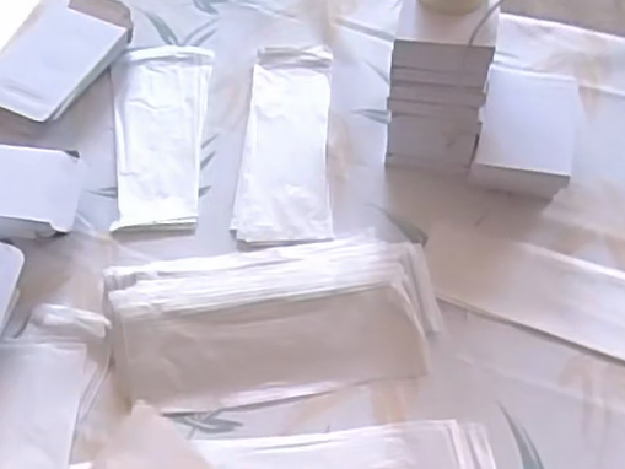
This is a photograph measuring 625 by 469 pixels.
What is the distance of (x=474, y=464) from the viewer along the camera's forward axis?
2.157 feet

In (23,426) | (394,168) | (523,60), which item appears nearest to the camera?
(23,426)

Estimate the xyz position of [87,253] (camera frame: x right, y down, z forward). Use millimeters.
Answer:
(-225, 19, 794)

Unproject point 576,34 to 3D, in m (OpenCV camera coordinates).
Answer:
(0.309, -0.234, 0.940)

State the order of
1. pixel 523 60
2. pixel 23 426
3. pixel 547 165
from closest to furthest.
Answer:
pixel 23 426 < pixel 547 165 < pixel 523 60

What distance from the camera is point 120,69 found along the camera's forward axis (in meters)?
0.93

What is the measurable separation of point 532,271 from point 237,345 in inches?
11.19

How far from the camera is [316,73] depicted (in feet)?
2.99

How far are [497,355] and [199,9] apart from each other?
56.3cm

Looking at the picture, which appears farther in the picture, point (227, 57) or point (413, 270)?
point (227, 57)

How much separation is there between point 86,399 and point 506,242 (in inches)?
16.33

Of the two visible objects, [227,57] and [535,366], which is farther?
[227,57]

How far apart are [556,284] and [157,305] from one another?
36.6cm

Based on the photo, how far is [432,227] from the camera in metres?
0.78

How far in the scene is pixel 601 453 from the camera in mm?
664

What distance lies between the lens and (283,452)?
25.91 inches

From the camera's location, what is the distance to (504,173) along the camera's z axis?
2.556 ft

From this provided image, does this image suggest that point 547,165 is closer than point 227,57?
Yes

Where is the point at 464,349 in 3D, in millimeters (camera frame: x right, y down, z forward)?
(137, 103, 719)

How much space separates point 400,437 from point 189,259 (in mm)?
255

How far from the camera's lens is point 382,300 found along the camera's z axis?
712 mm

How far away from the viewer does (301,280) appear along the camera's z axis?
0.72 m

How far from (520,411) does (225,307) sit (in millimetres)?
269
